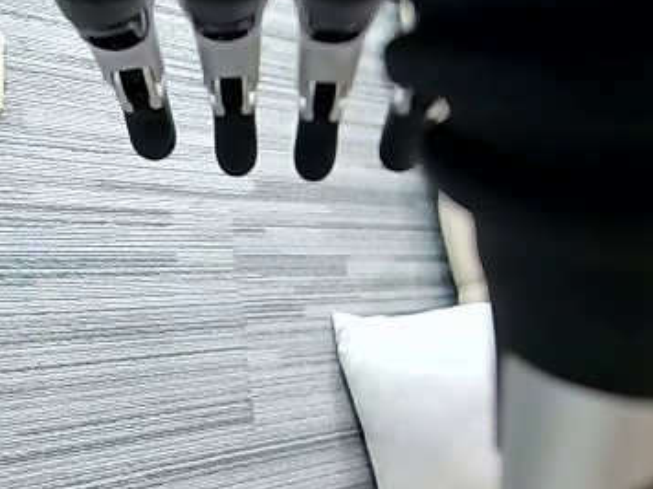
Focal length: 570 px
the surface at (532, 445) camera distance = 6.5 centimeters
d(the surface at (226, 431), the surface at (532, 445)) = 67.6 centimeters
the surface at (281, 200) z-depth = 81.2 centimeters
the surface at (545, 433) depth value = 6.3 centimeters
